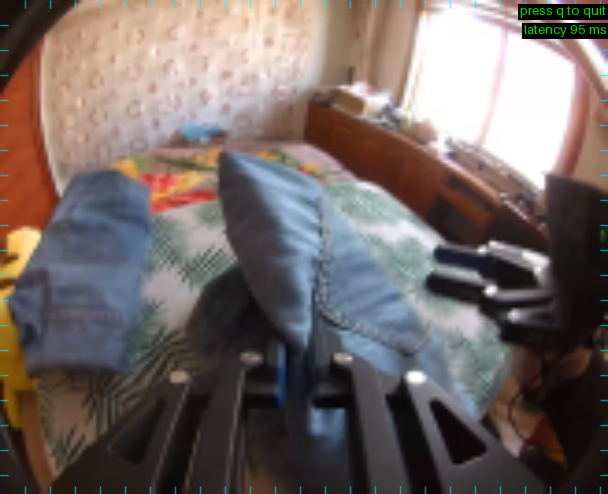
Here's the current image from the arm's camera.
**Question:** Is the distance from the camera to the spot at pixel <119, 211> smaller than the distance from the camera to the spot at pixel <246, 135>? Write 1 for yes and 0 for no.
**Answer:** 1

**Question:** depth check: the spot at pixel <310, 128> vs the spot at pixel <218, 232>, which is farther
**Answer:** The spot at pixel <310, 128>.

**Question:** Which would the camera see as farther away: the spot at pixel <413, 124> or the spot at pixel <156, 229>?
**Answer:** The spot at pixel <413, 124>.

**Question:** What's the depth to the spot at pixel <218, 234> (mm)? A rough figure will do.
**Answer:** About 304 mm.

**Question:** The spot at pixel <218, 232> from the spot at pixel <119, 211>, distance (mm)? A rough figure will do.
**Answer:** About 139 mm.

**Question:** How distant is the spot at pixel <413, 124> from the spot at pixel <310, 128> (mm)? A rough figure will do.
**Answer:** About 932 mm.

